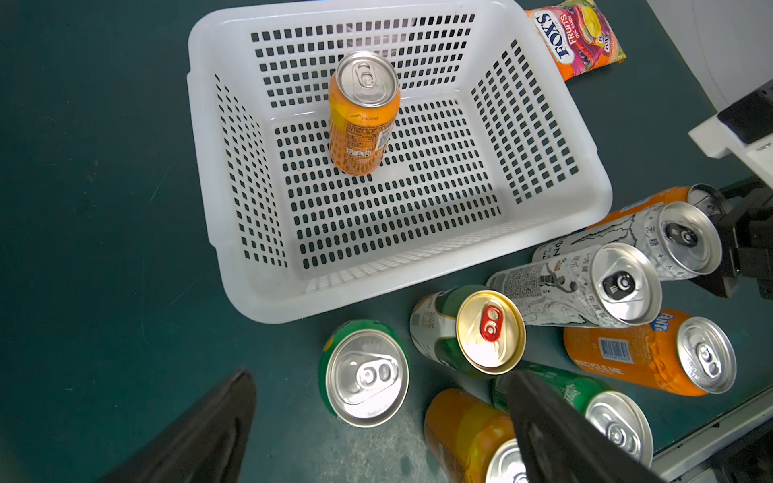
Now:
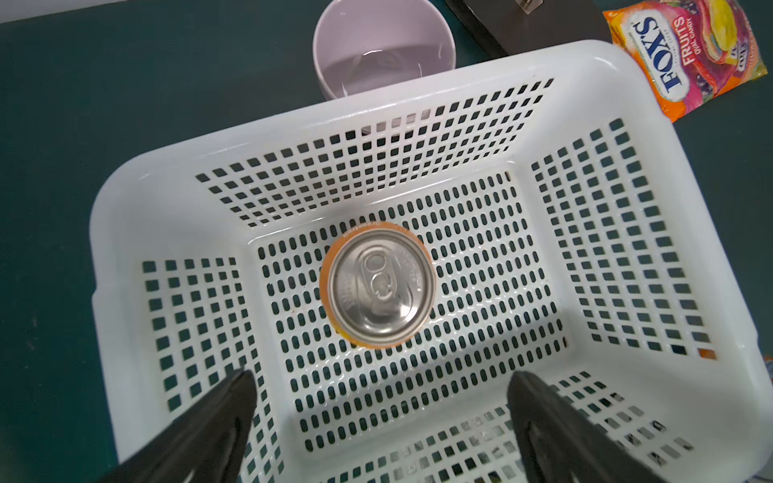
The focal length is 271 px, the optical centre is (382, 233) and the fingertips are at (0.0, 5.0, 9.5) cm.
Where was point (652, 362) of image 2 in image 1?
[548, 196]
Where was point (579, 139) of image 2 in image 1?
[496, 61]
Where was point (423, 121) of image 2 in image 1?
[395, 30]
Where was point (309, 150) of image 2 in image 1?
[322, 34]
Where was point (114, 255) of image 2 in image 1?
[201, 58]
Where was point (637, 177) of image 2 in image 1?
[529, 75]
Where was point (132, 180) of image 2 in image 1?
[216, 23]
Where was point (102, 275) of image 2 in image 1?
[194, 64]
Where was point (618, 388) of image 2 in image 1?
[532, 219]
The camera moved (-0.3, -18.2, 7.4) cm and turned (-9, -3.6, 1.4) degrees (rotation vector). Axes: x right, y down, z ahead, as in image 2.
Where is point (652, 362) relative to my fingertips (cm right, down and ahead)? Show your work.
Match in image 1: (548, 196)
Lens distortion: small
With the camera's turn undone = (548, 196) rotated by (9, 3.6, -1.4) degrees = (578, 144)
Shift in y = 144 - 362 = -218 px
Pixels from centre = 144 - 233 = -89 px
Depth = (focal length * move down - pixels from centre * move ahead) / shift = (271 * (-18.2) - (-89) * 7.4) / (-218) = (-4932.2 - (-658.6)) / (-218) = -4273.6 / (-218) = 19.6 cm
Right of the camera: about 19.6 cm
Down from the camera: about 8.8 cm
From the fingertips = (right, down, depth) - fingertips = (19.6, 8.8, 19.6) - (0.0, 5.0, 9.5) = (19.6, 3.8, 10.1) cm
Between the fingers? no
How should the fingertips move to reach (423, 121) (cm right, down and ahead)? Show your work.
Match in image 1: (395, 30)
Lens distortion: small, but non-square pixels can throw off triangulation
Estimated depth: about 18.5 cm
Right of the camera: about 2.8 cm
Down from the camera: about -7.1 cm
From the fingertips = (right, down, depth) - fingertips = (2.8, -7.1, 18.5) - (0.0, 5.0, 9.5) = (2.8, -12.1, 9.0) cm
Between the fingers? no
